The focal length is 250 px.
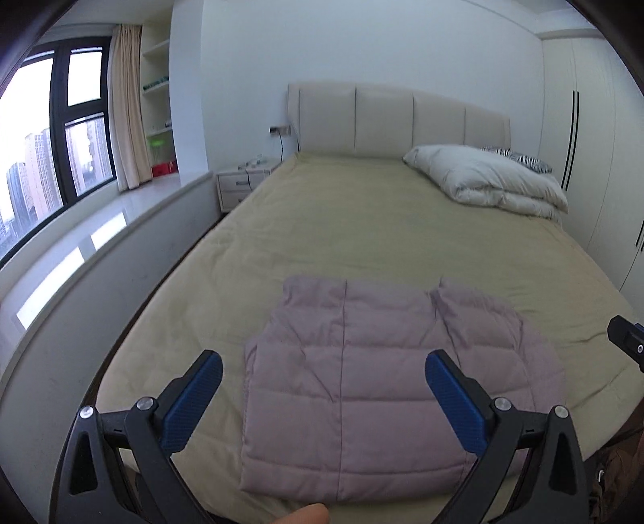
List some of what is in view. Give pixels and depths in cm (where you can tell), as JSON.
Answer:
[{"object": "pale pink quilted garment", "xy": [374, 375], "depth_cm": 27.8}, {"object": "nightstand", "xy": [241, 181], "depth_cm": 179.4}, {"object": "padded headboard", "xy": [399, 121], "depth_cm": 160.7}, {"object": "folded white duvet", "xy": [491, 177], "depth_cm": 94.2}, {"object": "bed", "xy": [362, 225], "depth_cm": 76.2}, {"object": "window ledge", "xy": [100, 225]}]

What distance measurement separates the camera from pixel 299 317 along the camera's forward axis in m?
0.360

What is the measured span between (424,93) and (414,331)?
202.1cm

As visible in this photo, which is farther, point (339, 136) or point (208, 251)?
point (339, 136)

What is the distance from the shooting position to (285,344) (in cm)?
32.1

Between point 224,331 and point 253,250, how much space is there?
0.285m

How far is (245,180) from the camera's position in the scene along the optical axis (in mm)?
1788

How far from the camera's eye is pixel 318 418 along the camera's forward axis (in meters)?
0.248

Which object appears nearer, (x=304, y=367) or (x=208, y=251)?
(x=304, y=367)

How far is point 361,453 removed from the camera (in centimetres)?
21.7

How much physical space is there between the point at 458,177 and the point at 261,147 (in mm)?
1673

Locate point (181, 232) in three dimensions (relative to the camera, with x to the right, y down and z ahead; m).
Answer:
(-0.986, -0.306, 1.503)

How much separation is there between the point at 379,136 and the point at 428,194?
38.18 inches

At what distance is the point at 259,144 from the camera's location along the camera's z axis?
1924 millimetres

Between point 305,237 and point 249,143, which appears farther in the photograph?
point 249,143

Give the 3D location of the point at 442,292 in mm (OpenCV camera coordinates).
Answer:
(187, 25, 353)

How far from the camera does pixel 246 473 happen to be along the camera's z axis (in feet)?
0.636

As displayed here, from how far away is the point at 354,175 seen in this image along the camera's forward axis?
1.276 metres
